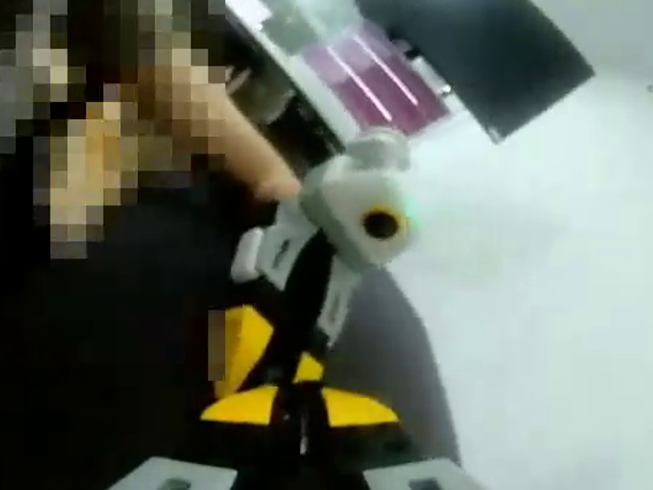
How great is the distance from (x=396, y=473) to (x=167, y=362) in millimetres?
120

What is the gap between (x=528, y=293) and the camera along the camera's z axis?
0.640m

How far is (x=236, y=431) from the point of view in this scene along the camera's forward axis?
0.242 ft

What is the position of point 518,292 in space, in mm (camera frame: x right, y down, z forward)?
(501, 119, 666)

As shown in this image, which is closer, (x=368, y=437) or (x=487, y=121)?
(x=368, y=437)

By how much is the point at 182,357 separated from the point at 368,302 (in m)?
0.362

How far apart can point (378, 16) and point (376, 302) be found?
2.335 feet

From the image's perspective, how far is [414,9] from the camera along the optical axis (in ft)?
1.835

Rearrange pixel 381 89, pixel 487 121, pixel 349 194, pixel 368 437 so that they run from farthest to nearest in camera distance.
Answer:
pixel 381 89, pixel 487 121, pixel 349 194, pixel 368 437

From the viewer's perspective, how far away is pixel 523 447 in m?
0.404

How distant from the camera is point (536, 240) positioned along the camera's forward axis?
708 millimetres

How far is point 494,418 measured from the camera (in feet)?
1.633

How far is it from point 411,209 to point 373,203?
0.025m

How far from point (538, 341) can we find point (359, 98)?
0.705 meters

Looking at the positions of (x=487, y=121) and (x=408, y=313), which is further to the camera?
(x=408, y=313)

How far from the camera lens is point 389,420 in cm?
8.4

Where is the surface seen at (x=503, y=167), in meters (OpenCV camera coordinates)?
(0.659, -0.286, 0.964)

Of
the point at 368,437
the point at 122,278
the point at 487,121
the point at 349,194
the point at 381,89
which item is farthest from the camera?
the point at 381,89

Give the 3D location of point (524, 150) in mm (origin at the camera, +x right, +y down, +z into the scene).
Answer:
(752, -354, 926)

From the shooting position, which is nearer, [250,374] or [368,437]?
[368,437]

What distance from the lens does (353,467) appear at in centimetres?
6.1

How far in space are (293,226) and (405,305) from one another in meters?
0.604

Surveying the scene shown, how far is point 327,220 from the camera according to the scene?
0.203 m
